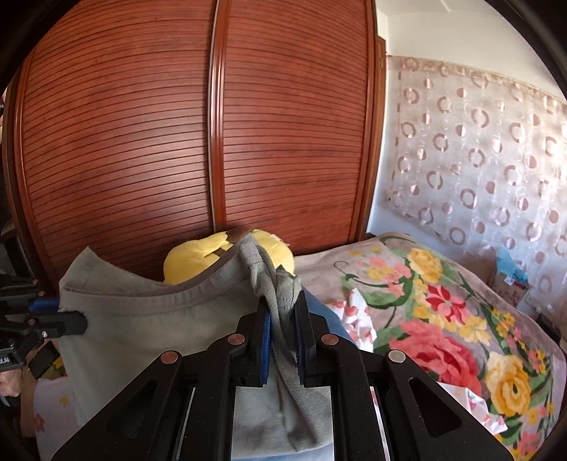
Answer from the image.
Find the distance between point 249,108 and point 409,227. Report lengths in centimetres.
172.2 centimetres
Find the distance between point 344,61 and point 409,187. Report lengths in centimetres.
134.4 centimetres
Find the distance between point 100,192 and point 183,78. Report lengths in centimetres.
43.4 centimetres
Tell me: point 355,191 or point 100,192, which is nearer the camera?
Point 100,192
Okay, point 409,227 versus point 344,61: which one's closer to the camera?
Point 344,61
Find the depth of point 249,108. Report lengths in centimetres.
62.3 centimetres
